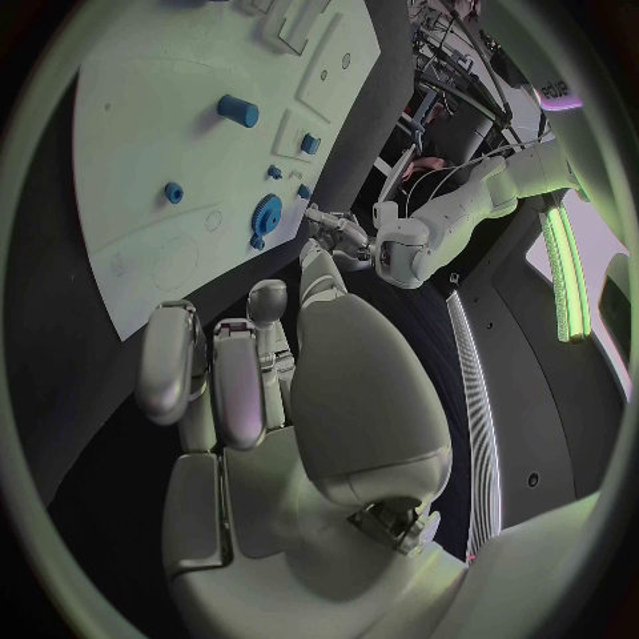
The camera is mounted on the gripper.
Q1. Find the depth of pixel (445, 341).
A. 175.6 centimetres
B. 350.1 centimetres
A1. A

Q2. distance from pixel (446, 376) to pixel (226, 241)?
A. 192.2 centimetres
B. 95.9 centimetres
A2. A

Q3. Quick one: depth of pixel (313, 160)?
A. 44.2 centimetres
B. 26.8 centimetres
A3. B

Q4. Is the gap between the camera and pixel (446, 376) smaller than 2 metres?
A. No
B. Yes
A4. B

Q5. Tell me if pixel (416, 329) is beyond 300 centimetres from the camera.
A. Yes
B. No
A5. B

